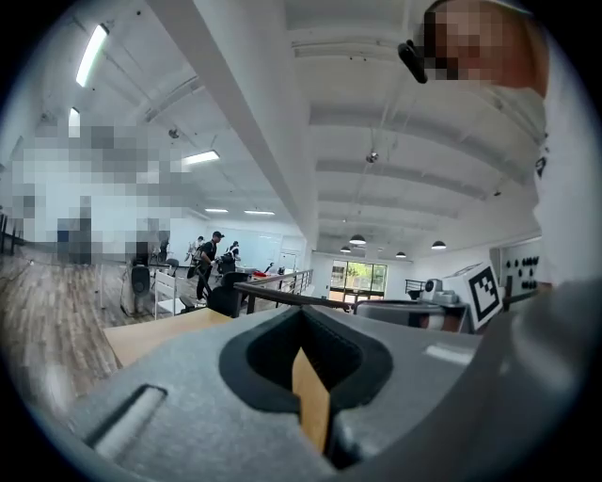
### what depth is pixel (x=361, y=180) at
3.580 meters

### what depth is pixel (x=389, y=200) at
4.297 meters

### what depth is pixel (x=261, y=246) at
5.603 meters

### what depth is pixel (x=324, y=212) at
5.817 meters

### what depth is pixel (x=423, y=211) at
4.014 meters

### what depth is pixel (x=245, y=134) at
0.956 meters

